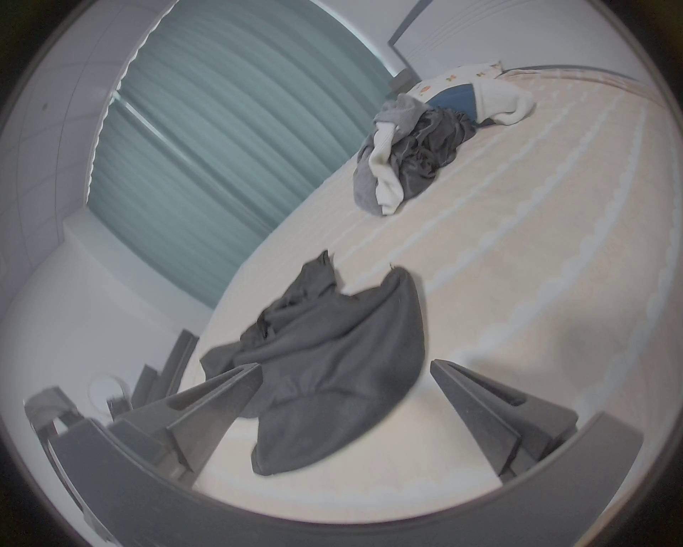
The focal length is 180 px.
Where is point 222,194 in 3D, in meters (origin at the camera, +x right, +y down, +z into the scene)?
(-1.091, -0.735, 1.440)

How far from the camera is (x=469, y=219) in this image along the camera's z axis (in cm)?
18.0

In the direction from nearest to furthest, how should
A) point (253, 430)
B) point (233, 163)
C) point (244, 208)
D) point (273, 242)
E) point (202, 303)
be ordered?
point (253, 430) → point (273, 242) → point (233, 163) → point (244, 208) → point (202, 303)

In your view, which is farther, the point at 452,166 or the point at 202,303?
the point at 202,303

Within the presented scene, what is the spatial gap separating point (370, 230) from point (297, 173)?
1407mm

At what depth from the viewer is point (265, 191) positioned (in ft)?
4.874

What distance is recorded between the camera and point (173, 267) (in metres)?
1.860

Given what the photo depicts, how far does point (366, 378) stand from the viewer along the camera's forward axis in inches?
5.56

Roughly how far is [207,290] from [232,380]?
2703mm

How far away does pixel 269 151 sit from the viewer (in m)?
1.276

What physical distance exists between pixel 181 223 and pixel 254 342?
2058 millimetres

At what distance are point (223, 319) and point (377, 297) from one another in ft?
2.723

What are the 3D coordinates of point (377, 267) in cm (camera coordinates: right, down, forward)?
(4.9, -0.8, 24.4)

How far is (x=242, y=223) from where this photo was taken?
1.644 m

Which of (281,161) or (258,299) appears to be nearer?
(258,299)

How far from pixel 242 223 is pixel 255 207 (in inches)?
8.86

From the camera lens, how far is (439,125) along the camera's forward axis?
9.87 inches

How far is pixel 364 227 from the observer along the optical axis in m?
0.338

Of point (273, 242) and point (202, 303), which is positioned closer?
point (273, 242)

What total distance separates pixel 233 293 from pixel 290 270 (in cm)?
67.6

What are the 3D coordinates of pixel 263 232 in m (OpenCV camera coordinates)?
(-0.773, -0.411, 1.729)

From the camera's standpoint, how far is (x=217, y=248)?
5.853ft

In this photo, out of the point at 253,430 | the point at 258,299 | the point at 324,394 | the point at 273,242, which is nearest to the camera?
the point at 324,394
